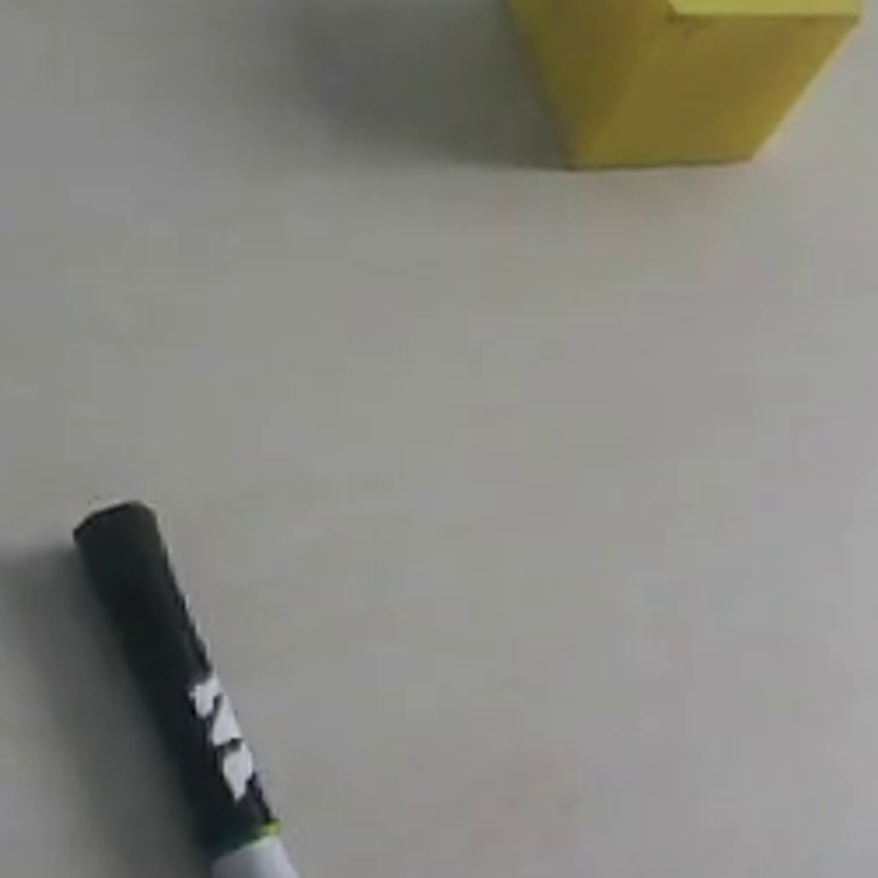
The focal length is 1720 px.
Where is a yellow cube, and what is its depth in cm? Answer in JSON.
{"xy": [676, 8], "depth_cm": 41.5}
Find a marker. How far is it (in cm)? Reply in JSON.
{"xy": [225, 827], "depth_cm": 33.4}
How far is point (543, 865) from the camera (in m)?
0.36
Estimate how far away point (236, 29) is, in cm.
43.4
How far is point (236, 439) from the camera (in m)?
0.38
